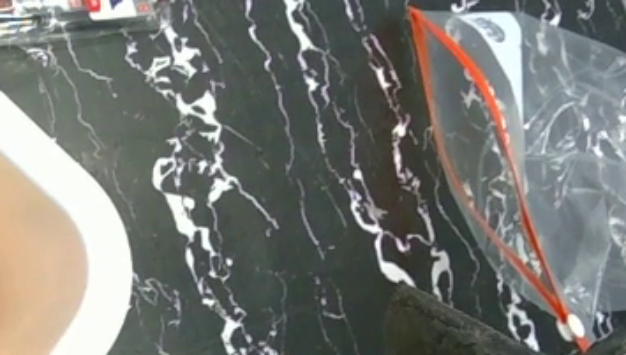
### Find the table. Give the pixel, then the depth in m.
[277, 122], 0.502 m

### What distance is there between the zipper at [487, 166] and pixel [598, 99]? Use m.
0.167 m

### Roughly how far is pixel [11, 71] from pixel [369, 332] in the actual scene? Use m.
0.279 m

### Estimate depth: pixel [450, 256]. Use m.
0.571 m

